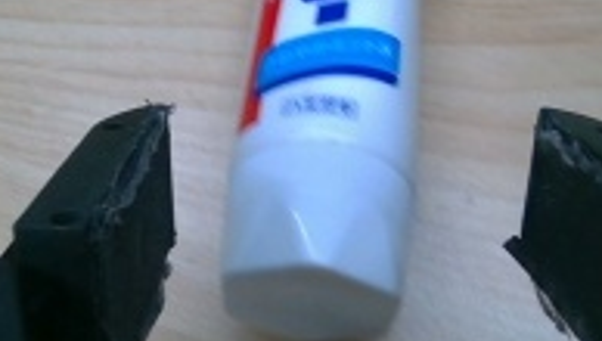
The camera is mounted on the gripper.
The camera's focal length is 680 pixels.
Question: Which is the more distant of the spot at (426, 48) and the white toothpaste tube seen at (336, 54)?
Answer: the spot at (426, 48)

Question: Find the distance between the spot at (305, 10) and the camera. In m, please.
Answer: about 0.151 metres

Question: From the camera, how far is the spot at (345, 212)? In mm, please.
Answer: about 121 millimetres

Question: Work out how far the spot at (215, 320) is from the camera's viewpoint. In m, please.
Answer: about 0.152 metres

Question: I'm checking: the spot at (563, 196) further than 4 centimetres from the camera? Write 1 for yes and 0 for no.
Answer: 1

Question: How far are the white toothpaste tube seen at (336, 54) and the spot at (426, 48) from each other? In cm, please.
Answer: about 5.8 centimetres

